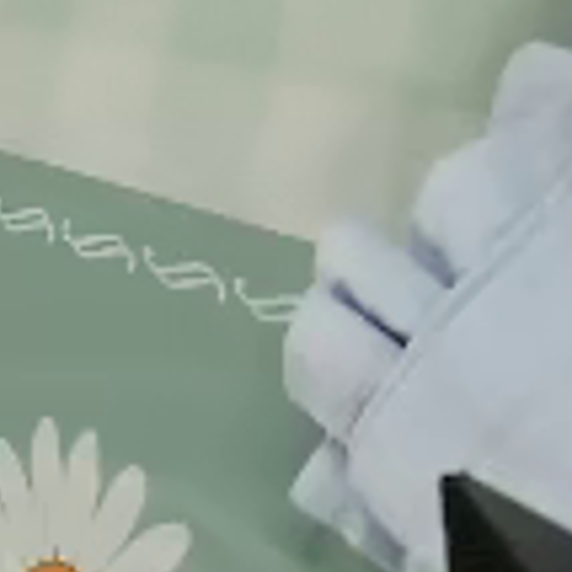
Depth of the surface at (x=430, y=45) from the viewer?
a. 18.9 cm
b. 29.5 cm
b.
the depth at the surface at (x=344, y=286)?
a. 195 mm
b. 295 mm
b.
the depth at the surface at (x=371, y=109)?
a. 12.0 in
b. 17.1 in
a.
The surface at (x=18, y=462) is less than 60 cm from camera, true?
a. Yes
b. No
a.
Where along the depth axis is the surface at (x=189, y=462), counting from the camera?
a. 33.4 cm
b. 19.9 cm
a.
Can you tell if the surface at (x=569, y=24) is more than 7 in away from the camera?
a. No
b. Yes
b.
